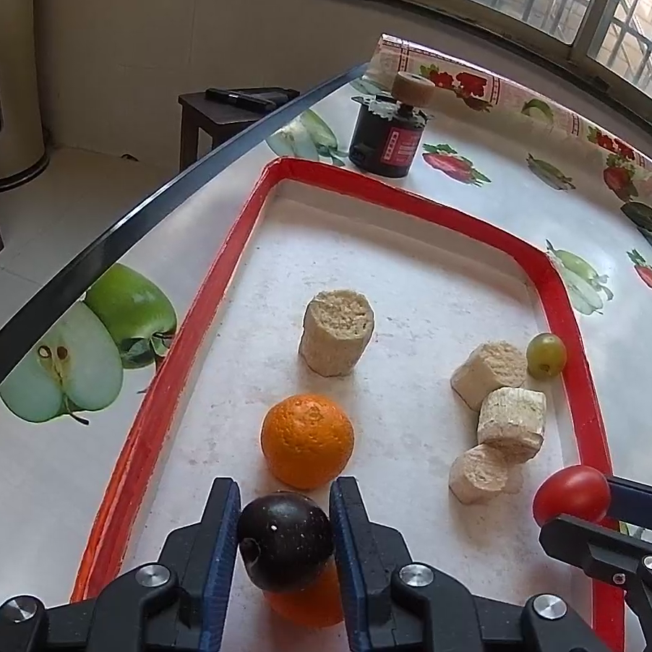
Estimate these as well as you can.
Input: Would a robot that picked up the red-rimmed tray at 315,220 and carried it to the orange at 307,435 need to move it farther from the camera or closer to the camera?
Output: closer
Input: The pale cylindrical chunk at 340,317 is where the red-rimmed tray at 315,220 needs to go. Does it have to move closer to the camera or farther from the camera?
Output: closer
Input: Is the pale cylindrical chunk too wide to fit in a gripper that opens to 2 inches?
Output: no
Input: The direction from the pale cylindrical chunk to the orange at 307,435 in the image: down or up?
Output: down
